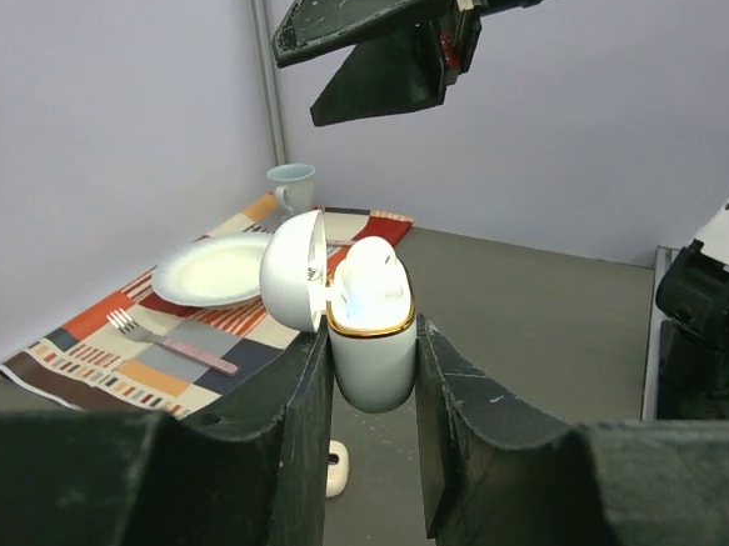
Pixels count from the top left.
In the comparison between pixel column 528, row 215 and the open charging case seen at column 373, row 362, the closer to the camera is the open charging case seen at column 373, row 362.
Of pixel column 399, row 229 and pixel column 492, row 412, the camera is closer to pixel column 492, row 412.
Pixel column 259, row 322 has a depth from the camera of 65.1cm.
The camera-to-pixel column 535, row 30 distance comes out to 69.2cm.
